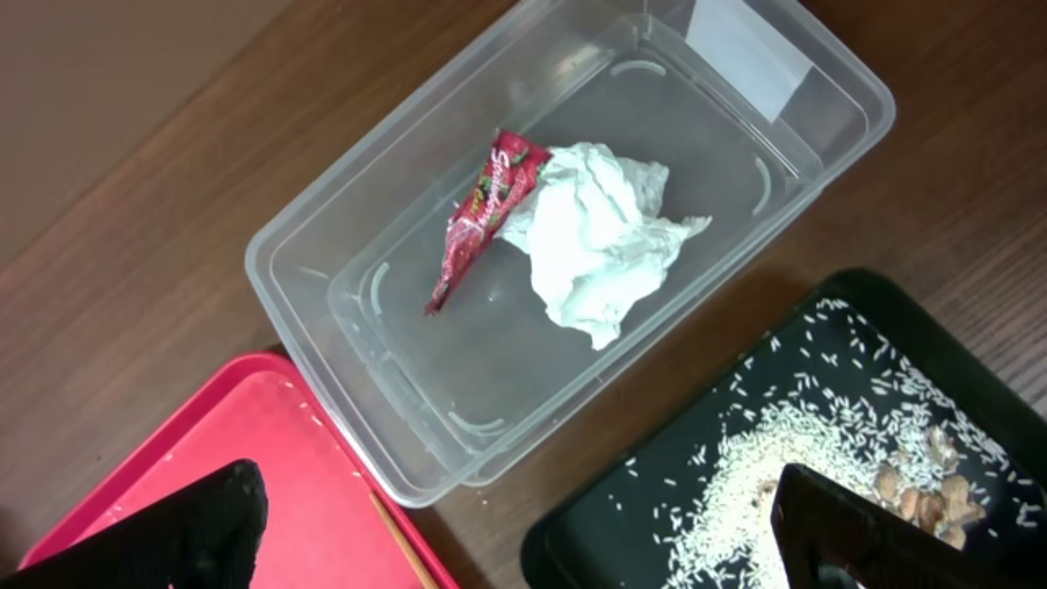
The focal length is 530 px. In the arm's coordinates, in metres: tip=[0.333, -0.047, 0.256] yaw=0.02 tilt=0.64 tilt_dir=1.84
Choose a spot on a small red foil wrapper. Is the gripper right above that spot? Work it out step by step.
Small red foil wrapper: pixel (507, 180)
Going straight down, the gripper lands at: (594, 420)
Offset right in the picture ≈ -0.052 m
Offset up in the picture ≈ 0.157 m
Picture right, in the arm's axes = (cos(yaw), sin(yaw)) = (cos(0.02), sin(0.02)) = (1.000, 0.020)
Picture up, in the arm's axes = (-sin(yaw), cos(yaw)) = (-0.020, 1.000)
Move = offset right × picture right + offset up × picture up = -0.052 × (1.000, 0.020) + 0.157 × (-0.020, 1.000) = (-0.055, 0.156) m
New position = tip + move = (0.333, -0.047) + (-0.055, 0.156) = (0.278, 0.109) m
Length of the move = √((-0.055)² + 0.156²) = 0.165 m
Lined up (within 0.02 m)? 0.165 ≥ 0.02, so no
